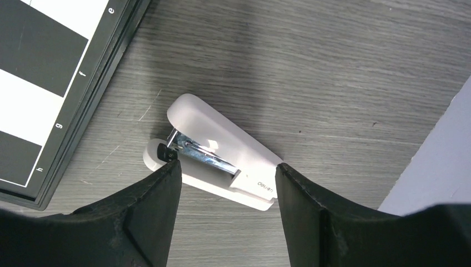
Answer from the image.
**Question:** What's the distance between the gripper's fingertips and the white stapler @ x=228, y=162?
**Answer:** Estimated at 11 mm.

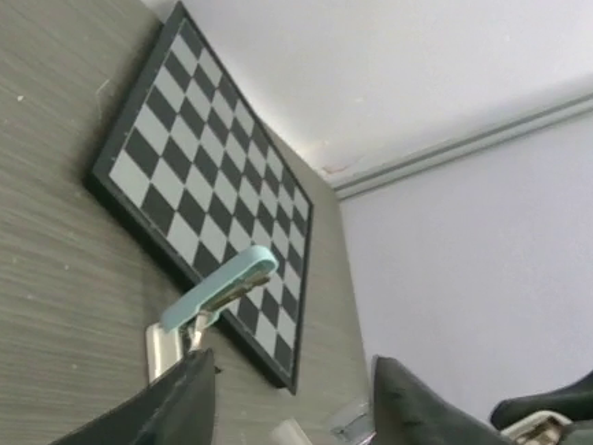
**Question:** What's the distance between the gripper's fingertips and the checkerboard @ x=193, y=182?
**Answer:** Estimated at 435 mm.

